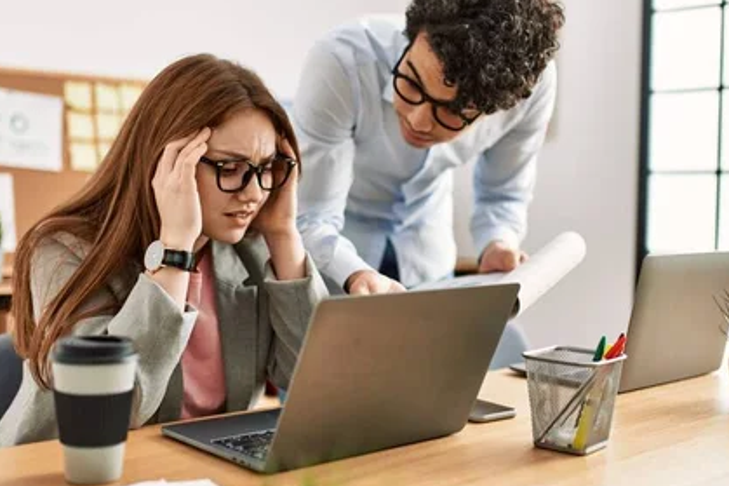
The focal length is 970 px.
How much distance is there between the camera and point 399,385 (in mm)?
1114

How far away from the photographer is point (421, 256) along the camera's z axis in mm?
2458

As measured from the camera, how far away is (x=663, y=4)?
390cm

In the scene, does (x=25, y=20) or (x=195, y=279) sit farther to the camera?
(x=25, y=20)

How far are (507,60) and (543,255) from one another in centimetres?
38

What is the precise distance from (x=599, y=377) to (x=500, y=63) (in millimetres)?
702

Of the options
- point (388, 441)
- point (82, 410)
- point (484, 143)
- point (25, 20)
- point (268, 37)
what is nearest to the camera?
point (82, 410)

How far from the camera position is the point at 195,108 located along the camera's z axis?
148 centimetres

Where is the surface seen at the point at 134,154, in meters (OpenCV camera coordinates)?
(-0.36, -0.14, 1.51)

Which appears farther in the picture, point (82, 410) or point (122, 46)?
point (122, 46)

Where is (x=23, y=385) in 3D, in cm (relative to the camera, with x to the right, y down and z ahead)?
(-46, 19, 132)

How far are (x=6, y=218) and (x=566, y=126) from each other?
7.46 ft

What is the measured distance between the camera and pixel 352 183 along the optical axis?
7.82 ft

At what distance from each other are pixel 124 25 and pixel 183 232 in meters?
2.72

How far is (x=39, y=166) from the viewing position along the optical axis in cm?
364

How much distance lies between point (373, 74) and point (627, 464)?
115 centimetres

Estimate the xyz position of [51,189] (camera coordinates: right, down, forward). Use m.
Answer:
(-1.18, -0.20, 3.67)

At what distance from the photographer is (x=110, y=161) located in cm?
153

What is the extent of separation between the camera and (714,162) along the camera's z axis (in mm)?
3817

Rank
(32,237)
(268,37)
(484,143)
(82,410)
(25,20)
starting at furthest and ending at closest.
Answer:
1. (268,37)
2. (25,20)
3. (484,143)
4. (32,237)
5. (82,410)

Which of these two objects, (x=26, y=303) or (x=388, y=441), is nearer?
(x=388, y=441)

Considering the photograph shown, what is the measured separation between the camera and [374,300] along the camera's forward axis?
40.1 inches

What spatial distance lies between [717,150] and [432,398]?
2988 mm
